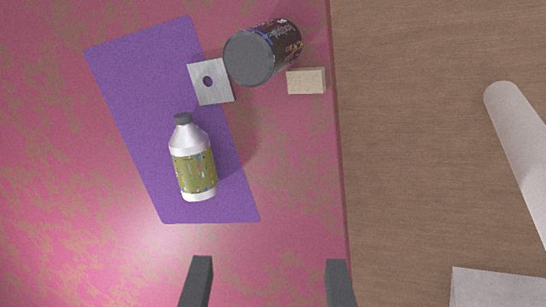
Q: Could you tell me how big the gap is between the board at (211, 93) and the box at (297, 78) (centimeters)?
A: approx. 9.8 centimeters
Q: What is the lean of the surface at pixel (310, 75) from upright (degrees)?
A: approx. 89°
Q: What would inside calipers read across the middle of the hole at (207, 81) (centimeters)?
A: approx. 1.9 centimeters
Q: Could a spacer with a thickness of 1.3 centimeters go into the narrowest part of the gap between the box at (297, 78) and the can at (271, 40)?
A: no
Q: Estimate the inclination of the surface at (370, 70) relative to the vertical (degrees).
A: approx. 90°
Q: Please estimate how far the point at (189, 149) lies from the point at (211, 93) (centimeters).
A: approx. 9.9 centimeters
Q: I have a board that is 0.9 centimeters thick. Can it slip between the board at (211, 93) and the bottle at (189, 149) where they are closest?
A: yes
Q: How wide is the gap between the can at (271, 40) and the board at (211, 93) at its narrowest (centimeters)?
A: approx. 6.5 centimeters
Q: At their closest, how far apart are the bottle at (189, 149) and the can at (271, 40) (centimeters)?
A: approx. 15.7 centimeters
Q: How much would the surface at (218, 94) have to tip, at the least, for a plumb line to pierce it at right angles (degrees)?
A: approx. 0°
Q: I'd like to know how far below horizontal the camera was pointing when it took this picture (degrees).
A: approx. 56°
